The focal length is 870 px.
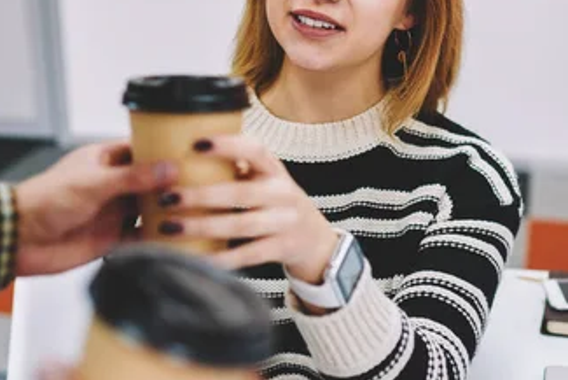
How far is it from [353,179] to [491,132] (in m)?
2.90

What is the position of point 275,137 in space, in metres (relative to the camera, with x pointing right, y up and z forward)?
(-0.01, 0.08, 1.27)

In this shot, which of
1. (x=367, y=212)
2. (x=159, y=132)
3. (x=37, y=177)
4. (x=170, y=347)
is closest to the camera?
(x=170, y=347)

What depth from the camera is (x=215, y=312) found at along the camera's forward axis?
0.43 meters

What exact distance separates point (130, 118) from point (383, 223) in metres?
0.59

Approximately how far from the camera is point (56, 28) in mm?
4231

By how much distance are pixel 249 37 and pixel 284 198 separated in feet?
2.31

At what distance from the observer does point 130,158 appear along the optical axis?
0.81m

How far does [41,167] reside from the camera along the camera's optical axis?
160 inches

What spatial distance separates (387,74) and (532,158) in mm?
2811

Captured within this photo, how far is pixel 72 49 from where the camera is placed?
4256 mm

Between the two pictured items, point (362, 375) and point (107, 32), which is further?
point (107, 32)

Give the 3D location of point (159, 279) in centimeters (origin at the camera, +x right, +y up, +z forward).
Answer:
(-6, -5, 45)

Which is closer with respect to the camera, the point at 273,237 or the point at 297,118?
the point at 273,237

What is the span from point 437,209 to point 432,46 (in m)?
0.25

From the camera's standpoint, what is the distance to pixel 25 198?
2.71 feet

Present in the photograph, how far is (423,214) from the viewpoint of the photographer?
1161 millimetres

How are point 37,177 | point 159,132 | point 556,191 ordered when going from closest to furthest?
point 159,132 → point 37,177 → point 556,191

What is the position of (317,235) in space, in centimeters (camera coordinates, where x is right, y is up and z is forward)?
(3, -4, 77)

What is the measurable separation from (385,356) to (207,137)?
35 centimetres

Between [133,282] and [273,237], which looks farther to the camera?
[273,237]

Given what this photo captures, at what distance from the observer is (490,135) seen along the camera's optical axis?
4.00 m

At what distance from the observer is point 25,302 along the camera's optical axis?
1.17 meters
